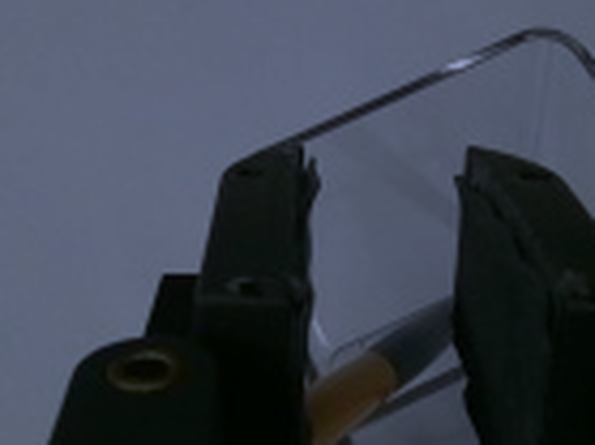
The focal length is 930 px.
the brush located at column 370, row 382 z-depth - 4.1 inches
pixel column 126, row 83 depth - 11.0 inches
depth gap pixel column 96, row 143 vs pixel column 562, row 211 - 7.2 inches
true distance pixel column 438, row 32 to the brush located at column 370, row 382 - 7.3 inches
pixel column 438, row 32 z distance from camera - 10.7 inches
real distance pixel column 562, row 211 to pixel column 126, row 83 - 8.3 inches
